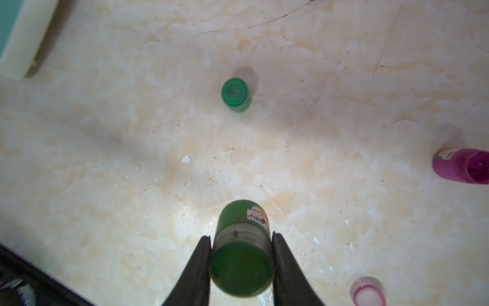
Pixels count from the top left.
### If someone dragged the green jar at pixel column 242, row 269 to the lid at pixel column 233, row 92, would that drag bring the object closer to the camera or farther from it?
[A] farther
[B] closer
A

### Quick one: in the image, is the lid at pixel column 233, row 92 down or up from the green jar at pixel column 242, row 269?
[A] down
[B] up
B

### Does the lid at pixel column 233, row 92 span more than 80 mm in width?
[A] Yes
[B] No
B

